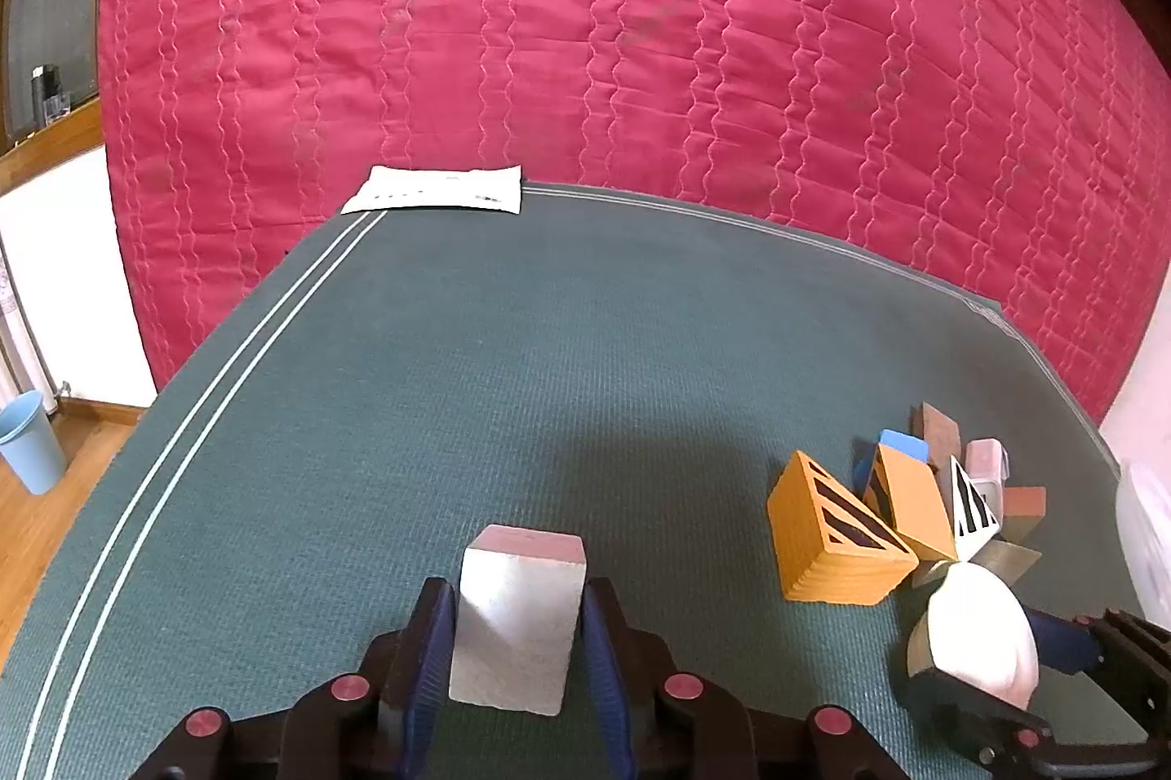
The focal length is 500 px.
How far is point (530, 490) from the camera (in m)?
0.175
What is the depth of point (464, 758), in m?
0.111
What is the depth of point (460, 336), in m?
0.239
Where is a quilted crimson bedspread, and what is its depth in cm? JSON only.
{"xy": [601, 34], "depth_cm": 33.6}
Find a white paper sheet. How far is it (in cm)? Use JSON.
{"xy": [440, 188], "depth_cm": 38.7}
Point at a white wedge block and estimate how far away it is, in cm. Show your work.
Pixel: (514, 622)
Endpoints: (457, 611), (576, 628)
Size in the image = sqrt((576 - 457)^2 + (628 - 611)^2) = 120 px
Physical size: about 2.7 cm
Distance from the camera = focal length * physical size / size in the image = 500 * 2.7 / 120 = 11.2 cm
